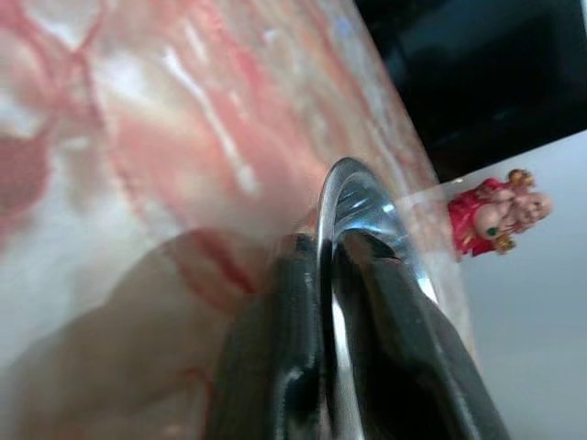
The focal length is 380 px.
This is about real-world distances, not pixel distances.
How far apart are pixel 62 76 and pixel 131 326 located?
81 mm

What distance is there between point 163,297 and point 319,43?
344 mm

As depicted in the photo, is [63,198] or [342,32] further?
[342,32]

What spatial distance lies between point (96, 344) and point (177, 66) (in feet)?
0.41

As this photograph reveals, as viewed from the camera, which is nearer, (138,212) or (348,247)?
(348,247)

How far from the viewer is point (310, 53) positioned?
1.117ft

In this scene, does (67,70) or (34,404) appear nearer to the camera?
(34,404)

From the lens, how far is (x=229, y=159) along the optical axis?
17.4 cm

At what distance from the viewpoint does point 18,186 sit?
3.66 inches

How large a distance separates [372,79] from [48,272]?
563 mm

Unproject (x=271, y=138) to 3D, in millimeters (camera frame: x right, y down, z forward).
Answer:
(-16, -50, 216)

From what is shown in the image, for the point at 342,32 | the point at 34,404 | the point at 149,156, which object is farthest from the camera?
the point at 342,32

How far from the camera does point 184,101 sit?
161mm

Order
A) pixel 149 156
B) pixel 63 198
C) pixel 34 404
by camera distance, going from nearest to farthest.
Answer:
pixel 34 404
pixel 63 198
pixel 149 156

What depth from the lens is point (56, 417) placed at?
0.08 m

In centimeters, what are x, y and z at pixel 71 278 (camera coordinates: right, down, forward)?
(-6.0, 1.4, 9.6)

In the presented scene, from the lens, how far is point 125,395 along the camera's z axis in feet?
0.32

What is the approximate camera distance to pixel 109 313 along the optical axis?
0.332ft

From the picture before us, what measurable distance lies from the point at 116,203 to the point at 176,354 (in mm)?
51

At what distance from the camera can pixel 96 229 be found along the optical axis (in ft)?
0.35

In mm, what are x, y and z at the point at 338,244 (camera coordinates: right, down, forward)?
(11, 5, 99)

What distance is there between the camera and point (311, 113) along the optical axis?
0.952 ft

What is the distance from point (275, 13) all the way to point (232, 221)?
0.22 meters
